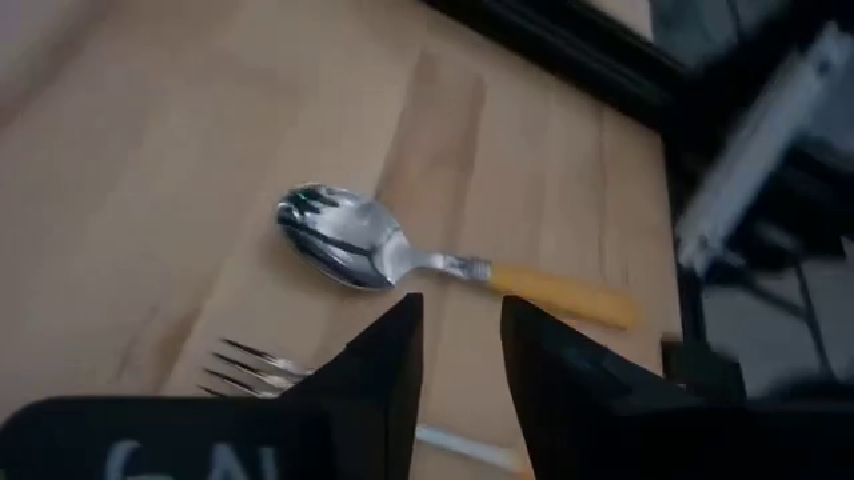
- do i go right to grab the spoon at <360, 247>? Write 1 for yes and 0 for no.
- 0
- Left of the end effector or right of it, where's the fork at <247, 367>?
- left
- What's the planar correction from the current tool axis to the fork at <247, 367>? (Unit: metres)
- left: 0.076 m, down: 0.039 m
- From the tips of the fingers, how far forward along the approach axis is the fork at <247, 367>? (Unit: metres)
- roughly 0.033 m
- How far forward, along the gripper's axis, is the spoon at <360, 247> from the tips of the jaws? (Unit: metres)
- roughly 0.061 m
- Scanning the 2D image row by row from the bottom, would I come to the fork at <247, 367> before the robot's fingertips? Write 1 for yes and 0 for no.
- 1
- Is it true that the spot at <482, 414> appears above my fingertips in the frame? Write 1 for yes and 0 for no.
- 0
